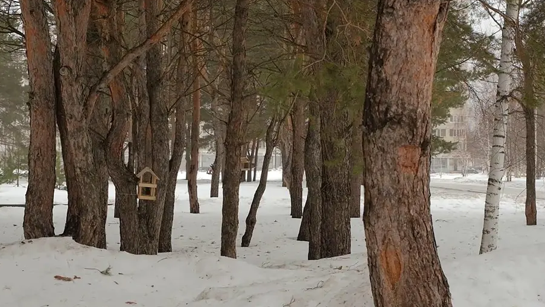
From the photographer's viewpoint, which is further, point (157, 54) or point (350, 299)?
point (157, 54)

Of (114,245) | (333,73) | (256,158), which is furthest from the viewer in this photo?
(256,158)

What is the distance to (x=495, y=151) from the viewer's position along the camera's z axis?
7925 mm

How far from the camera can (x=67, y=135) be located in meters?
6.28

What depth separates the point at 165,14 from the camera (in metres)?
7.93

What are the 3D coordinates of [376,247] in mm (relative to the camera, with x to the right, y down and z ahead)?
(656, 591, 3569)

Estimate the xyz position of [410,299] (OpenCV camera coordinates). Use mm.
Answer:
(854, 902, 3534)

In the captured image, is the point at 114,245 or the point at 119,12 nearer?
the point at 119,12

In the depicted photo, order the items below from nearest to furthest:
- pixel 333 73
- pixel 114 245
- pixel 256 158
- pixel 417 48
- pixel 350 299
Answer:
pixel 417 48, pixel 350 299, pixel 333 73, pixel 114 245, pixel 256 158

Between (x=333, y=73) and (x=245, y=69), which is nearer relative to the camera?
(x=333, y=73)

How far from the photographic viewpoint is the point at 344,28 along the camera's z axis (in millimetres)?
6507

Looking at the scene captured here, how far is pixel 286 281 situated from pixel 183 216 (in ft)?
33.1

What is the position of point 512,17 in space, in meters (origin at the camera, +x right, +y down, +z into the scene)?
(3.22, -1.82, 7.59)

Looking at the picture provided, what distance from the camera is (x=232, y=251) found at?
798 cm

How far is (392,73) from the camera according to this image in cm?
346

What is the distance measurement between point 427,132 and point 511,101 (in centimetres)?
601

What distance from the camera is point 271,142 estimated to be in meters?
11.7

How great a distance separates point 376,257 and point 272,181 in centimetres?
2778

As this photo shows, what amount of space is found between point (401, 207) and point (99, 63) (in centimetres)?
549

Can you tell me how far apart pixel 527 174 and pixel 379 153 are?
35.8 ft

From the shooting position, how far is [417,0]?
11.2 ft

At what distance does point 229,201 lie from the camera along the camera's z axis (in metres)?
7.93

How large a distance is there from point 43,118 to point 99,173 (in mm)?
1514
